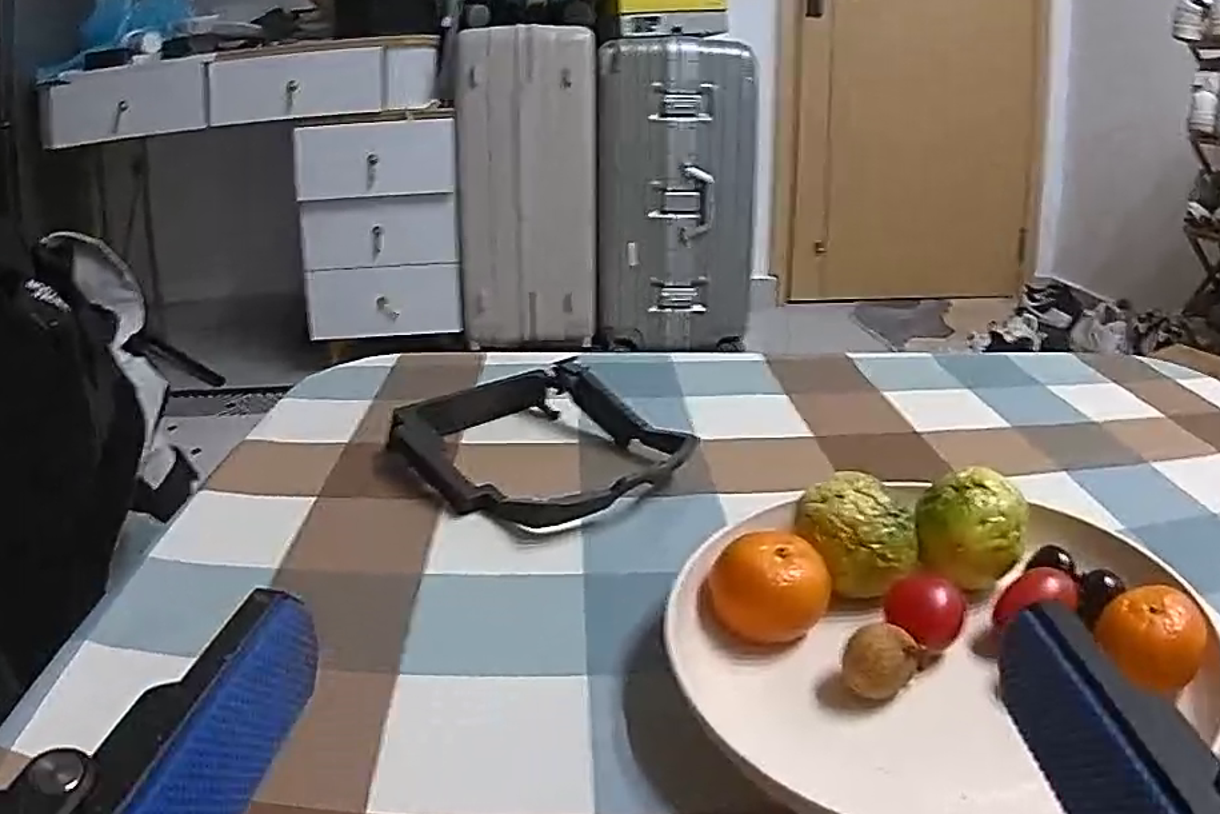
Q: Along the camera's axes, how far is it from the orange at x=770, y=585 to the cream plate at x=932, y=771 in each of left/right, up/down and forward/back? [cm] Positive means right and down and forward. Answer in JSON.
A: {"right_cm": 4.4, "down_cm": 4.8, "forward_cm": -5.1}
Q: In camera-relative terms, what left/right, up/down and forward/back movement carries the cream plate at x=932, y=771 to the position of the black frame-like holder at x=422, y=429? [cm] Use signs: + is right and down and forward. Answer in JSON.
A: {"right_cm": -19.8, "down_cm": -8.8, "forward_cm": 18.4}
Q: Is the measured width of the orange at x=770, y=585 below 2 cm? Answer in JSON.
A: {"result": false}
